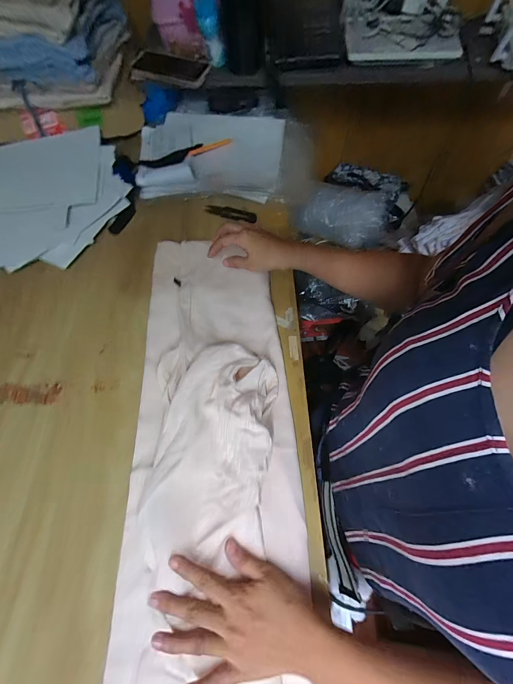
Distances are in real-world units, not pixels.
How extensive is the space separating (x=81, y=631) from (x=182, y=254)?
0.492 meters

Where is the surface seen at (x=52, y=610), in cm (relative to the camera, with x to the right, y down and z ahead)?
(-22.0, 28.9, 31.2)

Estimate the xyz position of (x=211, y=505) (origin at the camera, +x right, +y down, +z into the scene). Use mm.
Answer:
(-49, 179, 318)

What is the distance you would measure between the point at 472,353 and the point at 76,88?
2.456ft

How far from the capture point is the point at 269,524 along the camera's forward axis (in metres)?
0.319

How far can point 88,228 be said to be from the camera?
1.740ft

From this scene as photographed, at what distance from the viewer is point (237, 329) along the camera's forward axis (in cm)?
42.6

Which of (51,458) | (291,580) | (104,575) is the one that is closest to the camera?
(291,580)

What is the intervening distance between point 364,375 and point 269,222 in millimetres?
321

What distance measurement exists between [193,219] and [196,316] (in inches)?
8.81

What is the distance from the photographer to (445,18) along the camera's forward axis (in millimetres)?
601

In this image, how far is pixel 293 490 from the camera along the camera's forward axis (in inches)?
13.31

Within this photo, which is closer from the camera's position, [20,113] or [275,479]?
[275,479]

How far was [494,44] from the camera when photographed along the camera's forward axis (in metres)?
0.623

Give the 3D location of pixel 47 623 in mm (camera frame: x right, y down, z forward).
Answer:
(-222, 299, 308)

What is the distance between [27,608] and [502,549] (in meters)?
0.446

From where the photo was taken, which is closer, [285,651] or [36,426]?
[285,651]

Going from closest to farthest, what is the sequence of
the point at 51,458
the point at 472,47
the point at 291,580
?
1. the point at 291,580
2. the point at 51,458
3. the point at 472,47

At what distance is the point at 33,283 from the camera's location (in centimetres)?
47.7

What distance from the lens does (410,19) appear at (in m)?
0.598

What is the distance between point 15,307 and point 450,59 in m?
0.952

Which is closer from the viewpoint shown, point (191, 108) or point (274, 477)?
point (274, 477)

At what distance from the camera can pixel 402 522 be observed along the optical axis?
20.8cm
